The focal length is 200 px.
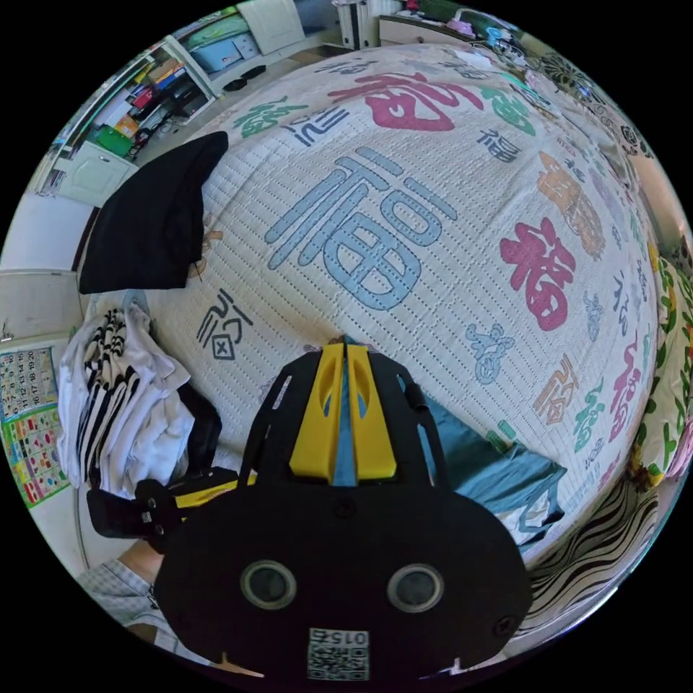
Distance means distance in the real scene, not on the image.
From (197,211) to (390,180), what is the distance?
0.176 meters

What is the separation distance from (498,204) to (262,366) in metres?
0.260

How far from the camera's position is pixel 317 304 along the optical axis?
0.148 meters

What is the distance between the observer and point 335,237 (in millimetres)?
142

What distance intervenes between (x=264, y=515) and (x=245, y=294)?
15.5 centimetres

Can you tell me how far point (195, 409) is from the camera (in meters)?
0.150

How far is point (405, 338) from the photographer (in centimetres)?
14.9

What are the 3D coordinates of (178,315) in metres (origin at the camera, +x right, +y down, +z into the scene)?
(-0.168, -0.036, 0.157)

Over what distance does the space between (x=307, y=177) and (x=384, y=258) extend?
0.328ft

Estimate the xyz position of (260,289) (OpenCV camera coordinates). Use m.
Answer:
(-0.070, -0.050, 0.148)

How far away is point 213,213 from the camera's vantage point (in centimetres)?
13.8

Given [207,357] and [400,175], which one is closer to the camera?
[400,175]

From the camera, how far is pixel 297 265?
14.5cm

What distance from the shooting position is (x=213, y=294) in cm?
15.1

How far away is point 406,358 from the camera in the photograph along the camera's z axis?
0.150 metres

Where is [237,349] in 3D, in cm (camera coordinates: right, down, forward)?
(-9.3, -0.2, 15.6)

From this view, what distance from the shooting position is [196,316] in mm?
155

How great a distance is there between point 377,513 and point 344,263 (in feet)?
0.489

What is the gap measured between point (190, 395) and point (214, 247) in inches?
5.46
